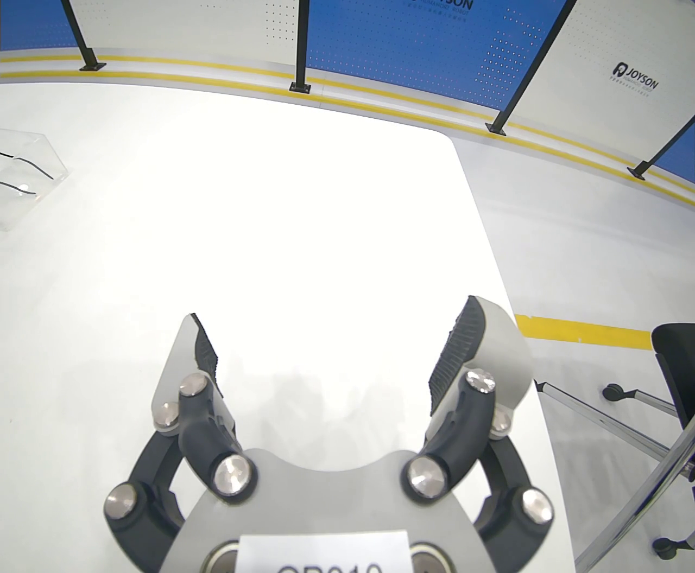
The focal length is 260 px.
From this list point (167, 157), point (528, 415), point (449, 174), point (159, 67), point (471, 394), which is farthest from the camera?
point (159, 67)

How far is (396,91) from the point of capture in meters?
1.736

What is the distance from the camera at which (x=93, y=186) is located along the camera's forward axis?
26.0cm

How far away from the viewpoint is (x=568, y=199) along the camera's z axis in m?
1.633

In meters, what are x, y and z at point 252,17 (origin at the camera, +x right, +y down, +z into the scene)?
(-0.466, -1.513, 1.320)

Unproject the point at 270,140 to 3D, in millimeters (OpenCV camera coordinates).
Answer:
(-89, -196, 337)

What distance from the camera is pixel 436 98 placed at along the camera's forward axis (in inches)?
70.03

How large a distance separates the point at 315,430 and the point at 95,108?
0.495 m

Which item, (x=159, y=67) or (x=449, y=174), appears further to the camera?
(x=159, y=67)

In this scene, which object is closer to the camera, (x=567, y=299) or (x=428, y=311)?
(x=428, y=311)

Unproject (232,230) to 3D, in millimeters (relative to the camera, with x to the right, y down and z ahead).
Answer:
(-100, -56, 249)

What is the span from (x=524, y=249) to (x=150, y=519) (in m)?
1.665

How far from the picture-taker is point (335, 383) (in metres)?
0.186

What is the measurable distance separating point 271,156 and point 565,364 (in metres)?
1.416

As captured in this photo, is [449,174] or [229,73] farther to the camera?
[229,73]

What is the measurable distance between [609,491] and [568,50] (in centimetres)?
232.1

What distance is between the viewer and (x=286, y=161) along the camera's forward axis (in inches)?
12.50

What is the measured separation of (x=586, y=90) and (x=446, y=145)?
2230 mm

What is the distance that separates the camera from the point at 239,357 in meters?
0.187

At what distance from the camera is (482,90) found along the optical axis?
1.628m

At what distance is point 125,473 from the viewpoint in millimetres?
146

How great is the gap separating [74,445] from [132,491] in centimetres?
13.9

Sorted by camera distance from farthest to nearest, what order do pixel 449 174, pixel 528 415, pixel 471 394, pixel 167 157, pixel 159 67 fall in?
1. pixel 159 67
2. pixel 449 174
3. pixel 167 157
4. pixel 528 415
5. pixel 471 394
